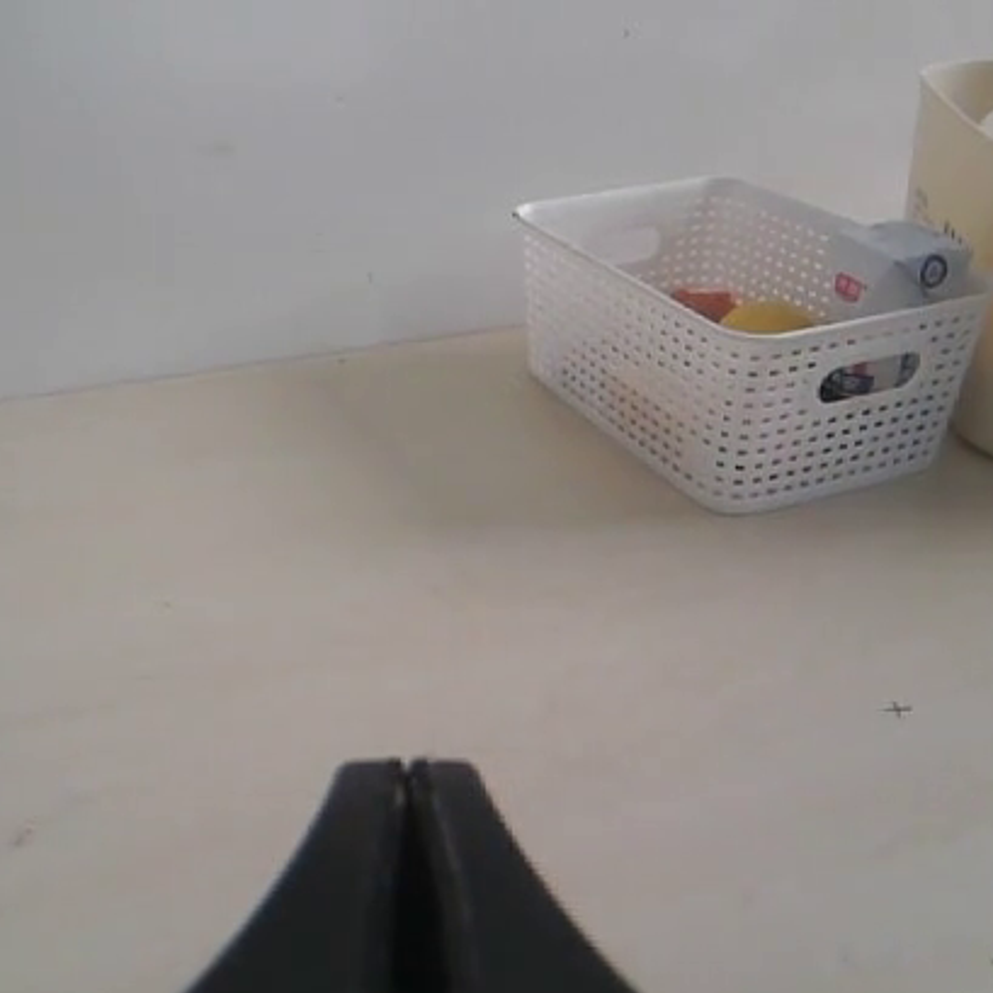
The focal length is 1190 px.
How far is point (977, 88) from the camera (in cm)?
68.9
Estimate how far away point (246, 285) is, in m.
0.676
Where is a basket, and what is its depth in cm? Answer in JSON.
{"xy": [717, 406], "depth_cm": 51.3}
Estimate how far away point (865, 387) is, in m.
0.529
